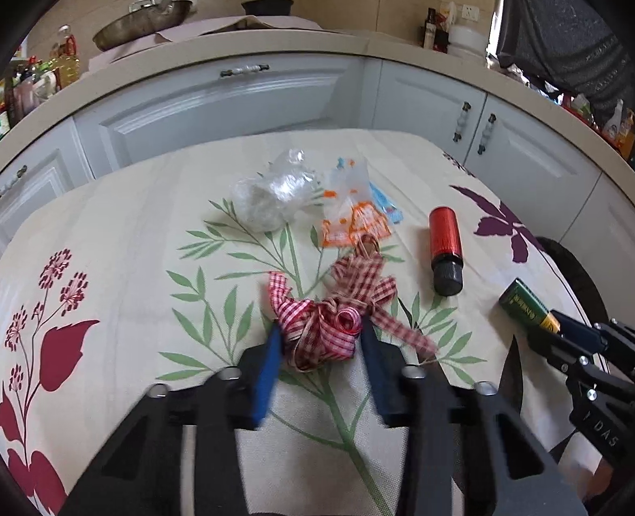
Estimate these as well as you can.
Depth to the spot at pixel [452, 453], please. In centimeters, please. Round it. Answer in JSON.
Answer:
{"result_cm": 4}
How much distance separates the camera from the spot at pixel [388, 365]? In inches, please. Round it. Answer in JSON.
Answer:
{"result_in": 3}
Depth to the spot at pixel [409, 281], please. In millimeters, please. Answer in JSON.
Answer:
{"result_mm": 154}
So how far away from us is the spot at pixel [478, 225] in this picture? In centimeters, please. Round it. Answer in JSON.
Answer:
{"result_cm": 20}
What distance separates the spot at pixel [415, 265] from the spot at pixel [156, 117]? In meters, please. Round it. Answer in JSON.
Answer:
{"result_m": 0.56}
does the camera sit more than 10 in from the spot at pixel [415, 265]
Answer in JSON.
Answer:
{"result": false}
